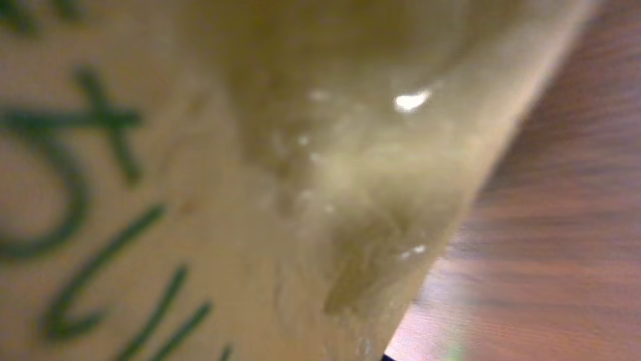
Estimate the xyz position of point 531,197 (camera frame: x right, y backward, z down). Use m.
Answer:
(0.029, -0.045, 0.002)

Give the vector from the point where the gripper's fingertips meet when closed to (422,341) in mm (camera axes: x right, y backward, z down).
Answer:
(36, -16, 21)

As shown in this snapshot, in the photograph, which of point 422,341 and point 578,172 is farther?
point 422,341

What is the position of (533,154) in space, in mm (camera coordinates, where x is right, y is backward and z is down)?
(26, -40, -3)

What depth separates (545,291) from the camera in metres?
0.061

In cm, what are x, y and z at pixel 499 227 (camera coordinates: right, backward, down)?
(2.9, -5.2, 0.7)

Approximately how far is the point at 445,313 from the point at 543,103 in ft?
0.223

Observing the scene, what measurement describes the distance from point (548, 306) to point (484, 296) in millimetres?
12

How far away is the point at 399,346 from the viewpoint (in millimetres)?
128

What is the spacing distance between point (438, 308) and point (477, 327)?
12mm

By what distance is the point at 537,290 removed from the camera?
62 mm

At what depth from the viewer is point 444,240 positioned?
61 mm

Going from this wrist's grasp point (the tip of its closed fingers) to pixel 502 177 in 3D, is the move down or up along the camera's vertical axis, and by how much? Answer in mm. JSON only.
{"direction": "up", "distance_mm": 34}

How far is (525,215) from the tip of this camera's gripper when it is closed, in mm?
63

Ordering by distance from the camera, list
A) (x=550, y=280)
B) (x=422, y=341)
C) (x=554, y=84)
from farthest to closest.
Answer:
(x=422, y=341), (x=550, y=280), (x=554, y=84)

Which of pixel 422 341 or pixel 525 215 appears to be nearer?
pixel 525 215

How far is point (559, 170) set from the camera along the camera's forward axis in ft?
0.132

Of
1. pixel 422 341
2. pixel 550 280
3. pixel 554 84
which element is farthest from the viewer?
pixel 422 341

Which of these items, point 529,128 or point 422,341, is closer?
point 529,128

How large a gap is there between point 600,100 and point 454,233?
3.1cm

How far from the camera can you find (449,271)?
2.70 inches

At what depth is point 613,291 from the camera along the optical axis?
54 mm

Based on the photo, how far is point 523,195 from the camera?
1.79 inches

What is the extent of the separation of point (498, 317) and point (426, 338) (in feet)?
0.124

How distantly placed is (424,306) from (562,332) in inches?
1.20

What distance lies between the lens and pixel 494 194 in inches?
1.87
